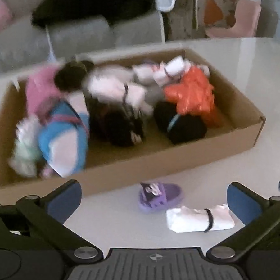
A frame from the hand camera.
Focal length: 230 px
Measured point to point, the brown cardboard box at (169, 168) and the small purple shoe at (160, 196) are 39 mm apart.
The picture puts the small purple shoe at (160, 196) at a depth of 214 mm.
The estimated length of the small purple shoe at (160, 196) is 45 mm.
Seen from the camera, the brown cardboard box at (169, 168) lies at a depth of 245 mm.
